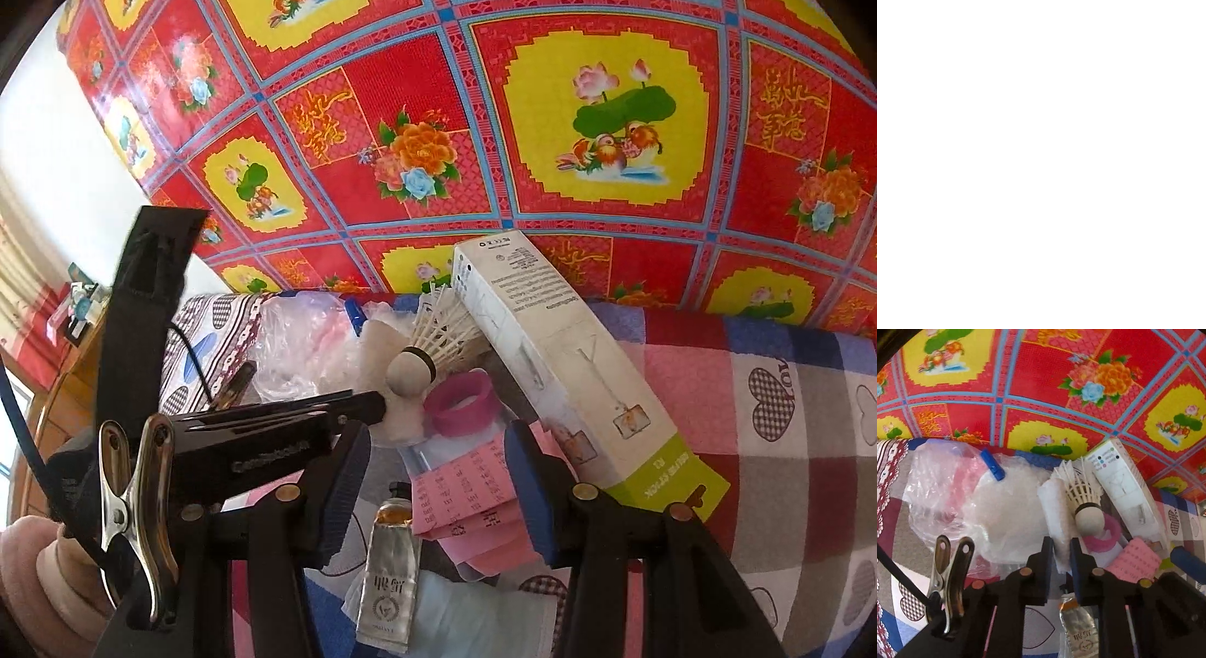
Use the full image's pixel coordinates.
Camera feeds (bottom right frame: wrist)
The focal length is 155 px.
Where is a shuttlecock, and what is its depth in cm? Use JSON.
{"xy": [1085, 503], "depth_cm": 13.6}
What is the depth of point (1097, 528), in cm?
12.6
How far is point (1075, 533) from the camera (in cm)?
12.5
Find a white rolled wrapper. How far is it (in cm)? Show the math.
Location: (1054, 506)
Edges: (1047, 526), (1073, 519)
Span in pixels = sqrt((1073 - 1047)^2 + (526 - 519)^2) = 27 px
True span: about 2.2 cm
Distance = focal length * true span / span in pixels = 155 * 2.2 / 27 = 12.6 cm
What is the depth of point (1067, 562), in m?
0.115
